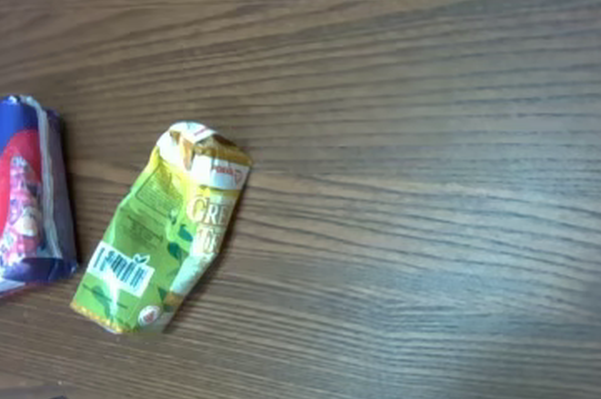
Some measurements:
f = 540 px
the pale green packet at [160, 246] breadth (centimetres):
7
